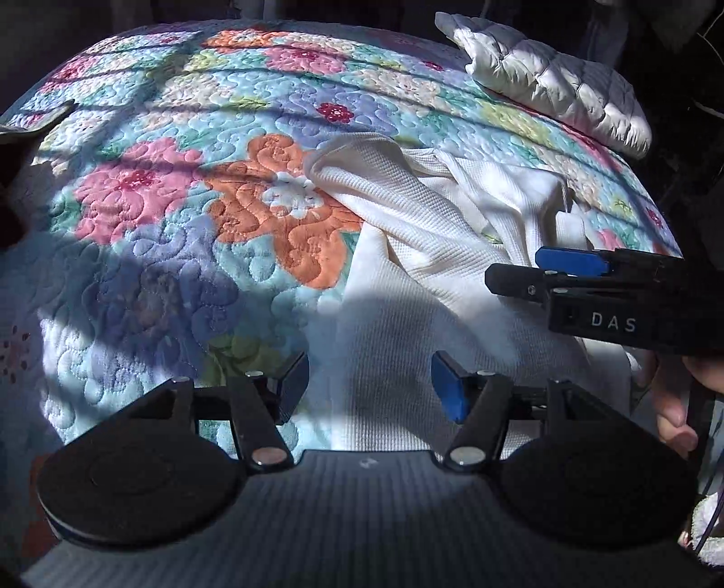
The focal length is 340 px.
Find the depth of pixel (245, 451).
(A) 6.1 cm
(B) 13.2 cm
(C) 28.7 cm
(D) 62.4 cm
(A)
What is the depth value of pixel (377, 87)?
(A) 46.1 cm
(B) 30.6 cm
(A)
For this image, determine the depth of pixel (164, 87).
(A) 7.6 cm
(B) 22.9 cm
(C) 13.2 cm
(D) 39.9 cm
(D)
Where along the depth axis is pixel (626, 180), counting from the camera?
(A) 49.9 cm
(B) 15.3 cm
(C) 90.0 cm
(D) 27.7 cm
(A)
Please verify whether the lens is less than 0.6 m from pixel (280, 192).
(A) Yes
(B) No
(A)
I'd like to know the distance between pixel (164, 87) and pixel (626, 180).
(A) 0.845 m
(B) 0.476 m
(A)
